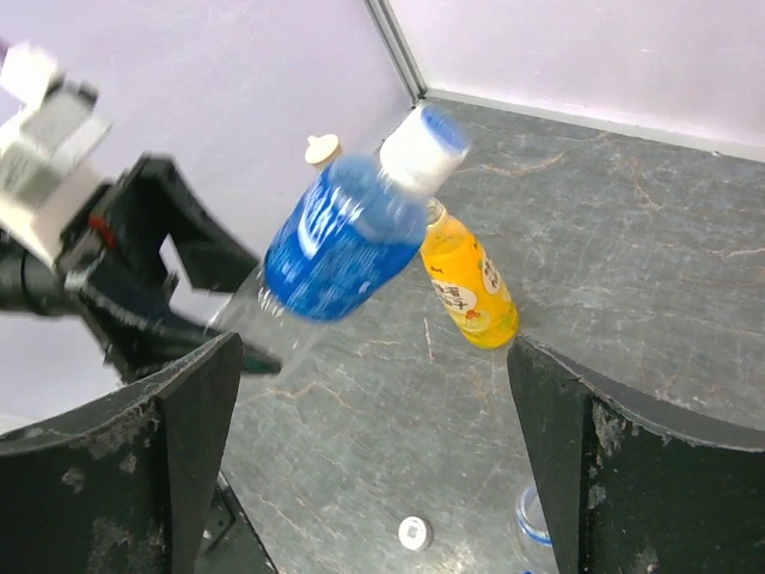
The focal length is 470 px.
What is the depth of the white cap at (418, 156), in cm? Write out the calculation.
True size ≈ 3.6 cm
Edges: (395, 182), (452, 120)
Size in the image = √((452 - 395)² + (182 - 120)²) = 84 px
Distance from the camera = focal length · true size / size in the image = 470 · 3.6 / 84 = 20.1 cm
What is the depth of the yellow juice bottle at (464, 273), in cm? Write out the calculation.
True size ≈ 6.1 cm
Edges: (436, 290), (489, 258)
Size in the image = √((489 - 436)² + (290 - 258)²) = 62 px
Distance from the camera = focal length · true size / size in the image = 470 · 6.1 / 62 = 46.2 cm
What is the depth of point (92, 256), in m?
0.227
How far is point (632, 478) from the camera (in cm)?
7.8
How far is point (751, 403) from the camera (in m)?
0.407
